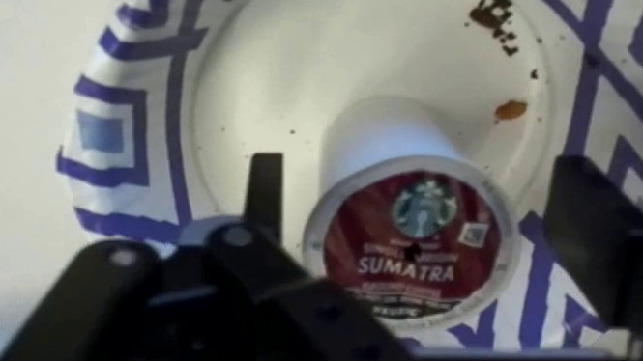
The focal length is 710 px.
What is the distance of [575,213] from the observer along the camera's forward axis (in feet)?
0.501

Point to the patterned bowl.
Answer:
(319, 28)

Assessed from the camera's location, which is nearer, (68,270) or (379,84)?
(68,270)

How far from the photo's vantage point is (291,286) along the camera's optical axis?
0.103 meters

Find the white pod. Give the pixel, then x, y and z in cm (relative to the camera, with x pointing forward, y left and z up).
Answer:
[409,218], at (16.0, -1.9, -0.8)

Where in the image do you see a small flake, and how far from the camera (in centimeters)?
(511, 110), 19.8 centimeters

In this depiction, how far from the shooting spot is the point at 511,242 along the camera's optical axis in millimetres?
165

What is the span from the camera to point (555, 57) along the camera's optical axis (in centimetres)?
18.8

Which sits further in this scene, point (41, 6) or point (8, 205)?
point (8, 205)

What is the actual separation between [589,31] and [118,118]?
0.113 metres

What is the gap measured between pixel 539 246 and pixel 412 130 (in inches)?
2.33

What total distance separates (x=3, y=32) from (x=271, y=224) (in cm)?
9.9

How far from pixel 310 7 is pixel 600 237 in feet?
0.288

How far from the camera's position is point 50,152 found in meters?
0.196

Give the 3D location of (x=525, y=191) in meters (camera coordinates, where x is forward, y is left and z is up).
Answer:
(0.208, -0.058, -0.003)

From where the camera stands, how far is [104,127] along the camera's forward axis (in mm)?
157

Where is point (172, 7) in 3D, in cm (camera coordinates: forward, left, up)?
(14.7, 3.2, 3.7)

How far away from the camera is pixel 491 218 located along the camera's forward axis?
162mm

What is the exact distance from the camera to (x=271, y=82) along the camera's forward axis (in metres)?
0.189
